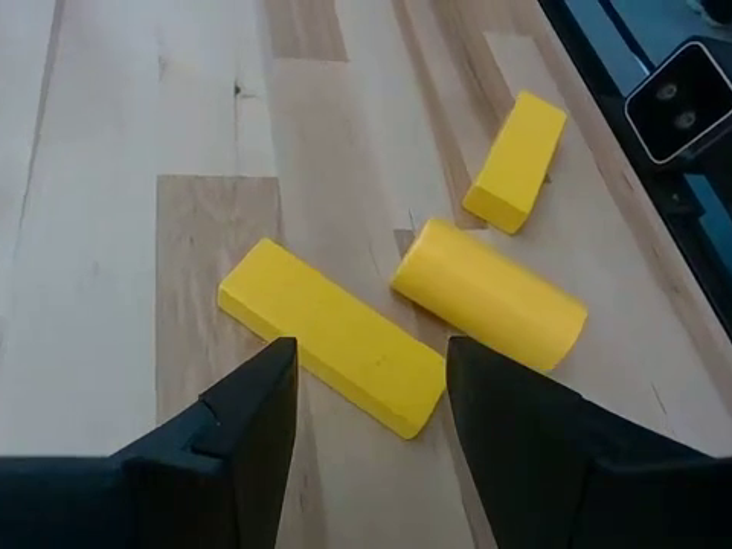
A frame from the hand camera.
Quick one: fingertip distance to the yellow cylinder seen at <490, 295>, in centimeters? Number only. 6.7
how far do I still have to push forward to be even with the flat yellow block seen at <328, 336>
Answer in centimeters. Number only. 4.0
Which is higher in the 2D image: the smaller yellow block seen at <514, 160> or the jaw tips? the smaller yellow block seen at <514, 160>
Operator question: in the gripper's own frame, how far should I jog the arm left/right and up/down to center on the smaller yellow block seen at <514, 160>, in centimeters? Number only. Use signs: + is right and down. 7.1, -3.1
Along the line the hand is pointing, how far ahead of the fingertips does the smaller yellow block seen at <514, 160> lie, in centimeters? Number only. 11.9
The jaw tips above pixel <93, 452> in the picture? yes
